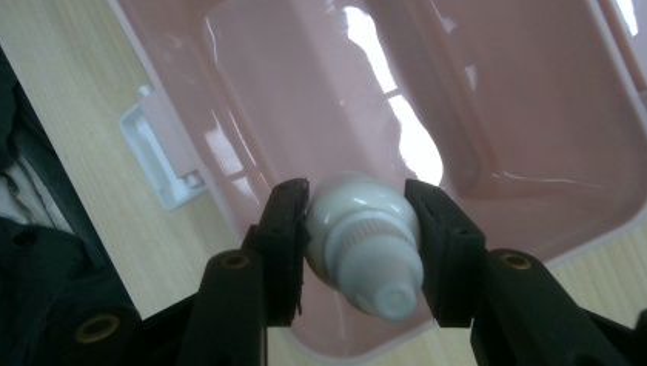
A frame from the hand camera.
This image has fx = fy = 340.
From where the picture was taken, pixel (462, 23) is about 215 mm away.
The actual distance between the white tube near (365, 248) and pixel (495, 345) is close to 31 mm.
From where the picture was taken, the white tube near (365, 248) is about 74 mm away.
